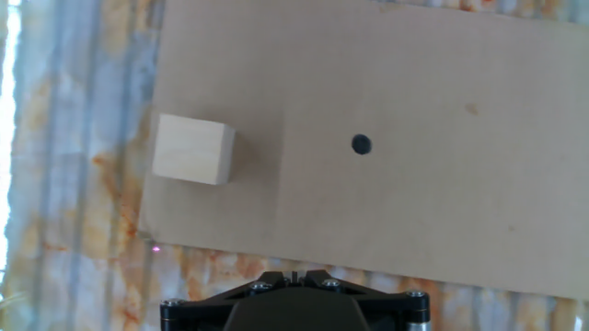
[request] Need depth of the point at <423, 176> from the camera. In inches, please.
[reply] 17.6 inches
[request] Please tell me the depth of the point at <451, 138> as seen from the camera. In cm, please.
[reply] 44.8 centimetres
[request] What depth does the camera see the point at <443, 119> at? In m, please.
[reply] 0.448 metres
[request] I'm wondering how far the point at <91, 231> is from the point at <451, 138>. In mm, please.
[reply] 406 millimetres
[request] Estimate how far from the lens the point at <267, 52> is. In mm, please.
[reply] 453 millimetres
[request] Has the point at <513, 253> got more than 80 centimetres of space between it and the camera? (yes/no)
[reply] No
